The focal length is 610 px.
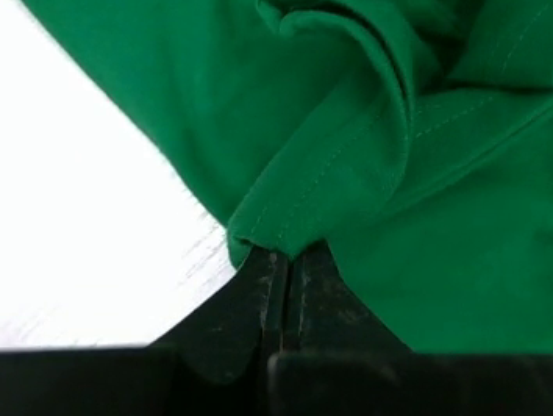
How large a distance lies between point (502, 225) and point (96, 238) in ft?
0.439

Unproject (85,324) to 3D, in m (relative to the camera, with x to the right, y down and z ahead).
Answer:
(-0.066, 0.040, 0.219)

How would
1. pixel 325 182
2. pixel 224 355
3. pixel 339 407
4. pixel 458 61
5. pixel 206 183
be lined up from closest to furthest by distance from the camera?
pixel 339 407 → pixel 224 355 → pixel 325 182 → pixel 458 61 → pixel 206 183

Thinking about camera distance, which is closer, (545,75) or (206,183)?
(545,75)

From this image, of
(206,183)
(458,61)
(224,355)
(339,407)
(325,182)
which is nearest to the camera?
(339,407)

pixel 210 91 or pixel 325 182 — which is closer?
pixel 325 182

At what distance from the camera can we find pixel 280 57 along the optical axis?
18.5 cm

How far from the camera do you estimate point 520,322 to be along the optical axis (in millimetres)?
185

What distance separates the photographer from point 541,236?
0.590ft

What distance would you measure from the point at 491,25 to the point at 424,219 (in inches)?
2.28

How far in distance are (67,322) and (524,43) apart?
0.566 ft

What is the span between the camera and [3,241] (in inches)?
8.51

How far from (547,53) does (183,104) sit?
0.349 ft

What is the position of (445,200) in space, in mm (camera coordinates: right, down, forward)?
(50, -2, 177)

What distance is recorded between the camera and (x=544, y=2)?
0.150 meters

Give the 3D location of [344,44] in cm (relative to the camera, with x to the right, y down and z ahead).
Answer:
(2.0, -4.9, 18.0)

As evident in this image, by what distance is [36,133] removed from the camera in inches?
8.28

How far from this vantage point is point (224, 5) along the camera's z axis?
0.185 metres

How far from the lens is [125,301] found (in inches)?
8.56

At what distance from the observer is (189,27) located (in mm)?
186

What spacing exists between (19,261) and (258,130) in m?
0.097

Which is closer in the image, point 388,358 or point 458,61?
point 388,358

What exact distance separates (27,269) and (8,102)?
0.187 ft
